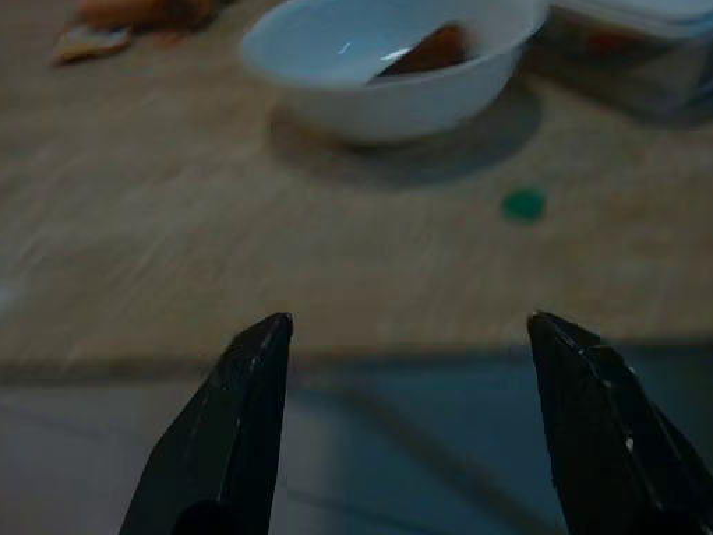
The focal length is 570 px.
Of the point at (343, 513) and the point at (261, 243), the one in front from the camera's view is the point at (261, 243).
Of the point at (553, 214) and the point at (258, 391), the one in front from the camera's view is the point at (258, 391).
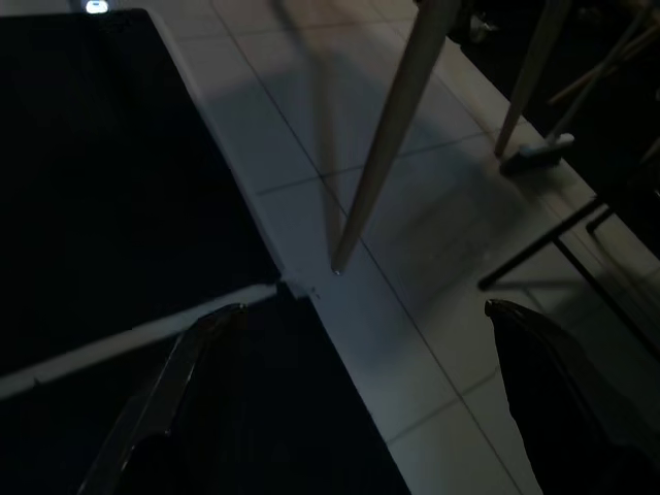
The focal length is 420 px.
Of the point at (236, 34) and the point at (386, 139), the one in front from the camera's view is the point at (386, 139).
Of the point at (189, 363) and the point at (565, 171), the one in front from the camera's view is the point at (189, 363).
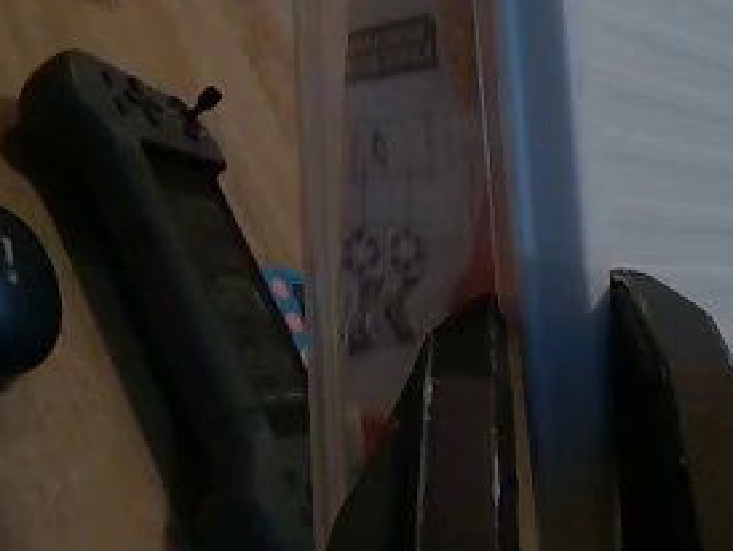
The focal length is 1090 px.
Of the point at (116, 57) and the point at (143, 450), the one in front from the camera's view is the point at (143, 450).
Of the point at (177, 458) and the point at (466, 175), the one in front from the camera's view is the point at (466, 175).
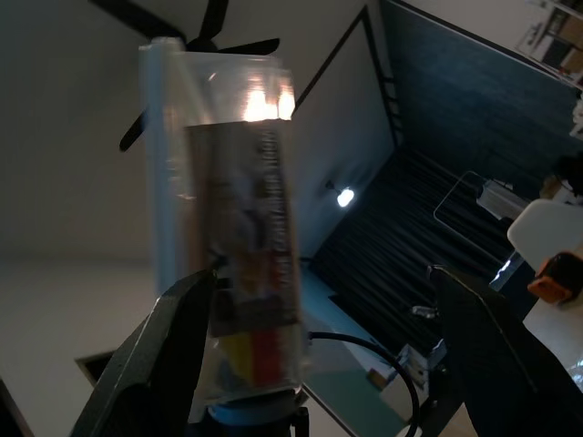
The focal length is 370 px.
Of the point at (287, 253) and the point at (153, 375), the one in front from the camera's view is the point at (153, 375).
Of the point at (192, 276) and the point at (512, 370), the one in front from the camera's view is the point at (512, 370).
